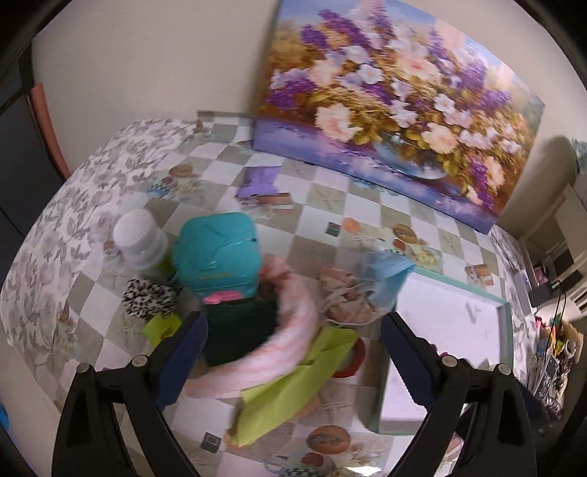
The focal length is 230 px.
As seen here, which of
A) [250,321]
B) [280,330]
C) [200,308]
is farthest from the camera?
[200,308]

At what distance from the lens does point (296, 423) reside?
7.80 inches

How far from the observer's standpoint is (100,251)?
269 millimetres

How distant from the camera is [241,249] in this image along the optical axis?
208 mm

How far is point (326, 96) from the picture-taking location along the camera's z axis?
0.331 metres

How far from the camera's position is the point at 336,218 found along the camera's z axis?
35.7cm

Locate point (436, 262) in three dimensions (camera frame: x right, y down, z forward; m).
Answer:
(0.251, 0.018, 0.337)

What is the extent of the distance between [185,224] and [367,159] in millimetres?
344

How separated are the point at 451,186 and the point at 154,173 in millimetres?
608

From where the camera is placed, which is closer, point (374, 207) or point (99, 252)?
point (99, 252)

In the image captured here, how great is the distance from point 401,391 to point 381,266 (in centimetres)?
16.8

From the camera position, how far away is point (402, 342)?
0.087 meters

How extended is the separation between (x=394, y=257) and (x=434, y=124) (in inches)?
11.07

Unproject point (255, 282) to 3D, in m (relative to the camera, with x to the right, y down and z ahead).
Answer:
(-0.037, 0.031, 0.222)

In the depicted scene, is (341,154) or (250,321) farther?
(341,154)

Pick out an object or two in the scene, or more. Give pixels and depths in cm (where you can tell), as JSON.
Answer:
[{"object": "red ring", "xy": [354, 365]}, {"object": "blue face mask", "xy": [385, 275], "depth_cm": 24.0}, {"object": "flower painting", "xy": [396, 81], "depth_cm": 27.8}, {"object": "teal toy", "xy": [217, 253], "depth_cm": 20.1}, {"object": "leopard scrunchie", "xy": [147, 297], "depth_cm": 18.0}, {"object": "white-capped bottle", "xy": [139, 235], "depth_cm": 18.4}]

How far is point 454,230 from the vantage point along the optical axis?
1.275 ft

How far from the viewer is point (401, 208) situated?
393 millimetres
